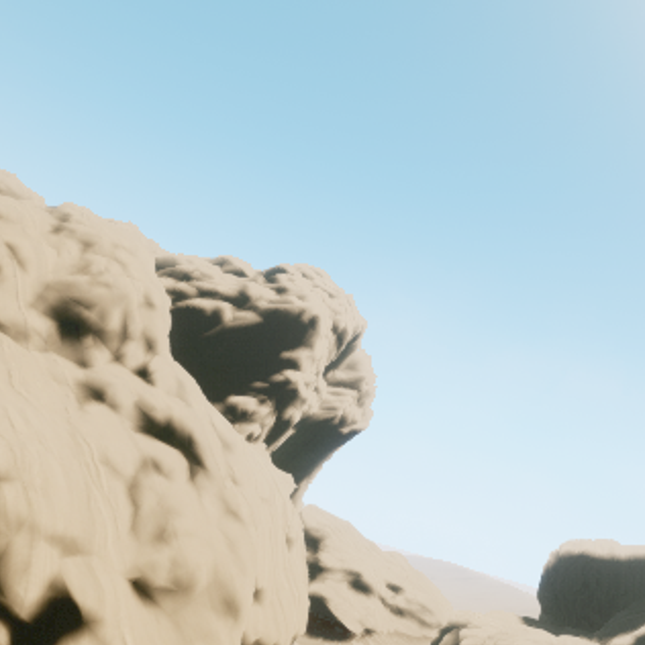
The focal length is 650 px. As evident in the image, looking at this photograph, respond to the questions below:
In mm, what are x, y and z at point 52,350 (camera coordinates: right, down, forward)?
(-12468, 1701, 33697)

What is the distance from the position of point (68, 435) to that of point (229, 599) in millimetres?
9352

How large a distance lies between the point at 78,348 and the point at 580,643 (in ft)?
185

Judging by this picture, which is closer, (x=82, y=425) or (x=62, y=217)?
(x=82, y=425)

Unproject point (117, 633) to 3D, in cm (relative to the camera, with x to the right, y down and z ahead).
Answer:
(-716, 1114, 2314)

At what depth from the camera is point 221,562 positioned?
1077 inches

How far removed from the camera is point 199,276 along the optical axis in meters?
53.1

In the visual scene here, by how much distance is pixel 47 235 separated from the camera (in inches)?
1524

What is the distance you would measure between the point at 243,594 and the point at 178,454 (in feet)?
24.2

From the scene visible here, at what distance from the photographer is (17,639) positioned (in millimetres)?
21981

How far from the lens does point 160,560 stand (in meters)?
26.0

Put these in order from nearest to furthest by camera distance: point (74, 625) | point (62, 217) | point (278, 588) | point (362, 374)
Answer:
point (74, 625)
point (278, 588)
point (62, 217)
point (362, 374)

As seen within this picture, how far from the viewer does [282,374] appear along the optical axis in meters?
51.5

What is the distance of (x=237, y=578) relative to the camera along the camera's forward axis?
2714 centimetres

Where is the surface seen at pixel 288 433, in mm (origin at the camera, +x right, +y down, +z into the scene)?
(-2689, 10099, 57618)

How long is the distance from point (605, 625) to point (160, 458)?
198 feet

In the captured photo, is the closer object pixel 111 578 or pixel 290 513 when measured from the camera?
pixel 111 578

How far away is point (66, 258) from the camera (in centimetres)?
3763

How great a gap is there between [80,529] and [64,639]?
3.94 metres

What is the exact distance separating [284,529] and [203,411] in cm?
759

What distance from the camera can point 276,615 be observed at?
101 feet

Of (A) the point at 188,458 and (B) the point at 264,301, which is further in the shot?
(B) the point at 264,301

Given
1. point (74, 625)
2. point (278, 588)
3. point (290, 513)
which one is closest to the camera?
point (74, 625)
